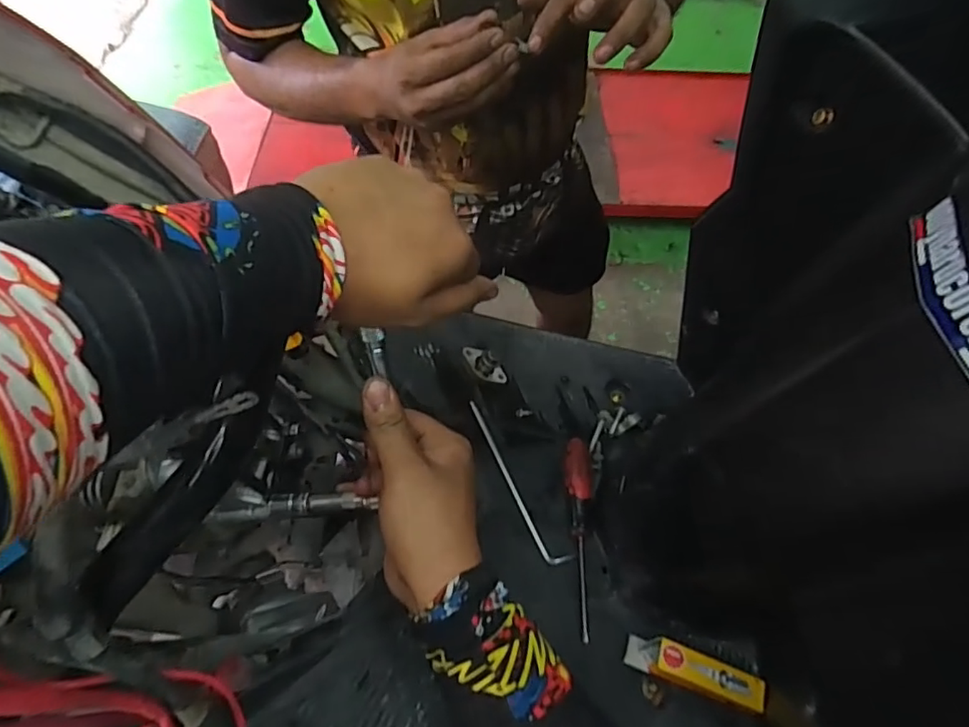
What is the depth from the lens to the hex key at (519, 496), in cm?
50.1
